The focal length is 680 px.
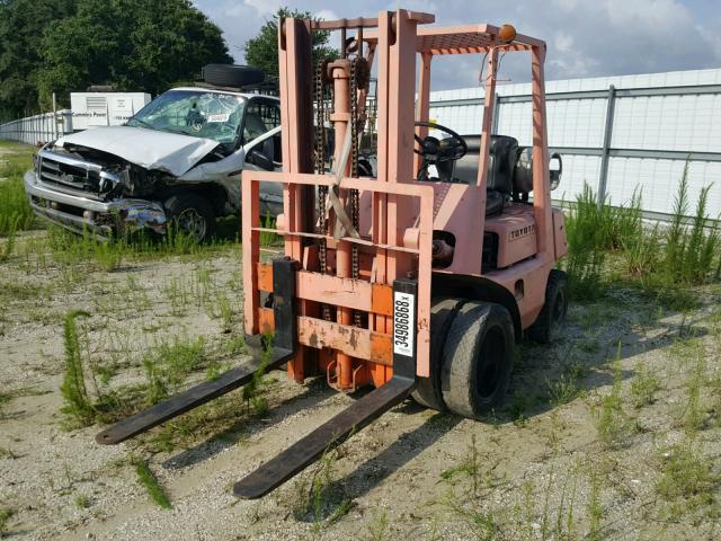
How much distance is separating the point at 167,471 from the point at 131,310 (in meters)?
3.22

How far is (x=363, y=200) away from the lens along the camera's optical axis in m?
4.55

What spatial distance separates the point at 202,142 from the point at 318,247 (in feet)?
17.8

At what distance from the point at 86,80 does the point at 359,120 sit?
4581 centimetres

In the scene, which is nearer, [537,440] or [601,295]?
[537,440]

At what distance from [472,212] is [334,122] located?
1.05 meters

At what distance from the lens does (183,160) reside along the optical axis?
8.95 m

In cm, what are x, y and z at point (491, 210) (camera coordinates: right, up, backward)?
(98, 45, -511)

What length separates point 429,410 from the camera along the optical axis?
4477 millimetres

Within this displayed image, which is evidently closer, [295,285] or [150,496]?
[150,496]

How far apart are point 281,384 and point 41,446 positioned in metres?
1.59

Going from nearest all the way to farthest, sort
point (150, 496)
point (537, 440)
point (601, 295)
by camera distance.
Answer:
1. point (150, 496)
2. point (537, 440)
3. point (601, 295)

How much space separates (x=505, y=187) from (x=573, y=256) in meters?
2.72

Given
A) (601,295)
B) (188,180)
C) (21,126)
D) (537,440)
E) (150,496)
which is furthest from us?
(21,126)

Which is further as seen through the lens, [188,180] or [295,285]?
[188,180]

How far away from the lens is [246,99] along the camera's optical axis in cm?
979

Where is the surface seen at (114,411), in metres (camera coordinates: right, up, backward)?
(-1.57, -0.90, -4.36)

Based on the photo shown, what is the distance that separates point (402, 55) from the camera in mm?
3893

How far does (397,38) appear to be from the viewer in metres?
3.85

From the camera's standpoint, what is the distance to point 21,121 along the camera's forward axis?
145ft

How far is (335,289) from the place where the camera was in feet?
13.9

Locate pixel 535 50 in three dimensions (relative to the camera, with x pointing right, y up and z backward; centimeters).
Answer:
(136, 170, -529)

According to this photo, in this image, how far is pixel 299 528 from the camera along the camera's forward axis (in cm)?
318
